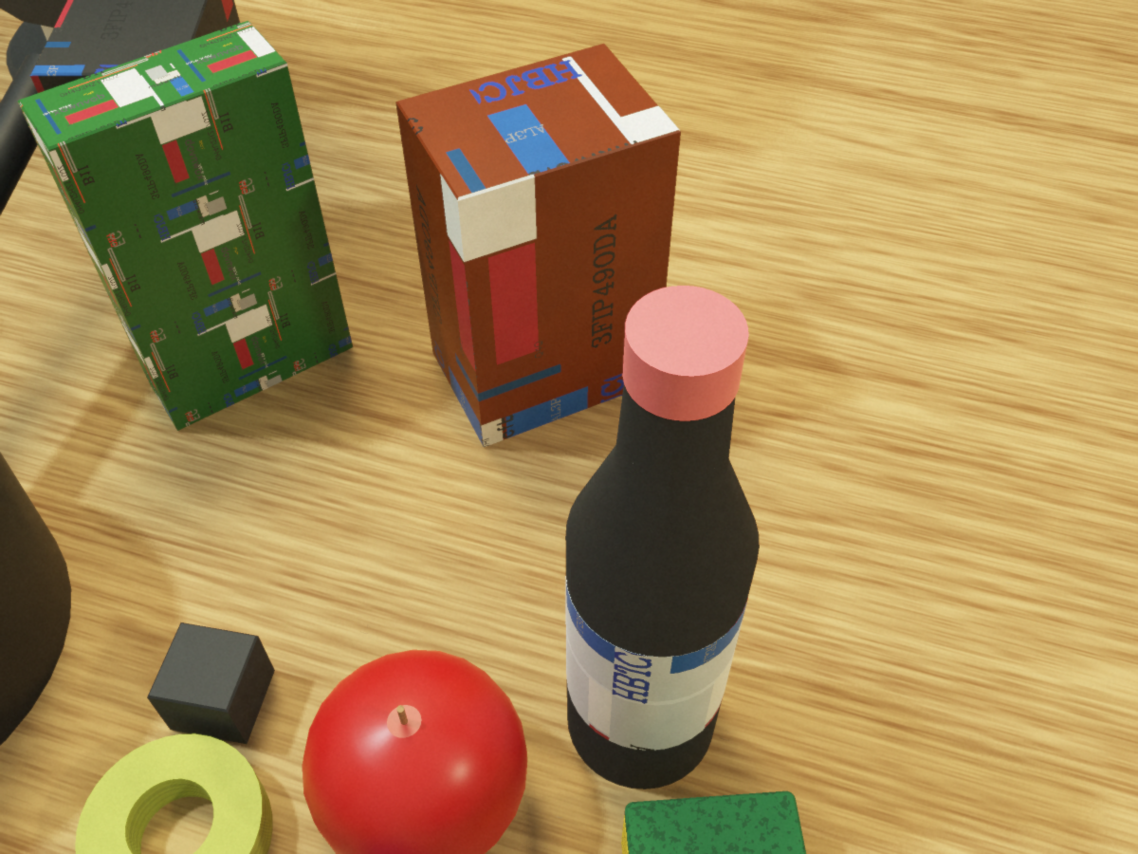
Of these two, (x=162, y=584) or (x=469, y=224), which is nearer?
(x=469, y=224)

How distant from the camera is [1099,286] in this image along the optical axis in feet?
1.98

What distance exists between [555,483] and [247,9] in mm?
458

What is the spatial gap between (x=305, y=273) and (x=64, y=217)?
0.688 feet

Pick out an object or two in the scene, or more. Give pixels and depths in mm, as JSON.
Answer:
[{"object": "bottle", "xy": [661, 548], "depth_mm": 309}, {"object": "cube", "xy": [212, 682], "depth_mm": 425}]

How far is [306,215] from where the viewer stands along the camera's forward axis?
1.637 feet

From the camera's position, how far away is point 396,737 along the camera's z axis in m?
0.37

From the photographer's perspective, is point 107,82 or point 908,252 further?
point 908,252

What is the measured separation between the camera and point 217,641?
0.44m

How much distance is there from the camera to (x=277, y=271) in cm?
51.1

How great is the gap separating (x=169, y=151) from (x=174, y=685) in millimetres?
209

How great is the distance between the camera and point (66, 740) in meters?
0.45

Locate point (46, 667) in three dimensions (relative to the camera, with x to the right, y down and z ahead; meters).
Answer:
(-0.216, 0.100, 0.458)

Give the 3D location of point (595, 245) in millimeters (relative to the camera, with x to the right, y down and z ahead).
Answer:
(11, -76, 465)

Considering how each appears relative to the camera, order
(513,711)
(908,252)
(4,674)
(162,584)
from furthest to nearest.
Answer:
(908,252) → (162,584) → (4,674) → (513,711)

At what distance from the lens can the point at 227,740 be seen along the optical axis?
44.4 cm

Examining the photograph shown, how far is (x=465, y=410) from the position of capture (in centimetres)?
54.5

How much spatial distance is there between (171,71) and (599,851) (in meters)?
0.35
